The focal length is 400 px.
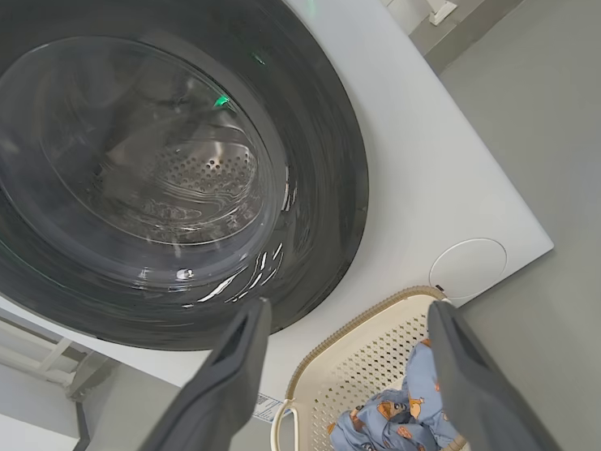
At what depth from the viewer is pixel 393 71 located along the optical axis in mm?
375

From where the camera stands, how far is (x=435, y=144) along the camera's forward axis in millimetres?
414

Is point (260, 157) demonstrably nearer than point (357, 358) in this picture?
Yes

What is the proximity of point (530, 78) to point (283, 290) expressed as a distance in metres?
0.673

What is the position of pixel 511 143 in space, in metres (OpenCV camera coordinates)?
(0.383, -0.148, 0.697)

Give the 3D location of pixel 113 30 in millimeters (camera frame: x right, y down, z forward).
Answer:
(-152, -160, 345)

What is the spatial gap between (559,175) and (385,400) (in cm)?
42.6

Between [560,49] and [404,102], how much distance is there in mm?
585

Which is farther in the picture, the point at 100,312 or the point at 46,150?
the point at 100,312

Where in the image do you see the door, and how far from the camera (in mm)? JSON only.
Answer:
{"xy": [118, 150], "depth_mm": 467}

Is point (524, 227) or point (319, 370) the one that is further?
point (319, 370)

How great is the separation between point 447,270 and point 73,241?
1.534ft

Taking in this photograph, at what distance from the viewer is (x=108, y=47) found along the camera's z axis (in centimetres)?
36.1

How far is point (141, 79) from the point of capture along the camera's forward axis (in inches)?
15.89

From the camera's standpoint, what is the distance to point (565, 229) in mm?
515

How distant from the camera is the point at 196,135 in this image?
457mm

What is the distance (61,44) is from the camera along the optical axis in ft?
1.159

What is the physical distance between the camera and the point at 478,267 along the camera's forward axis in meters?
0.510
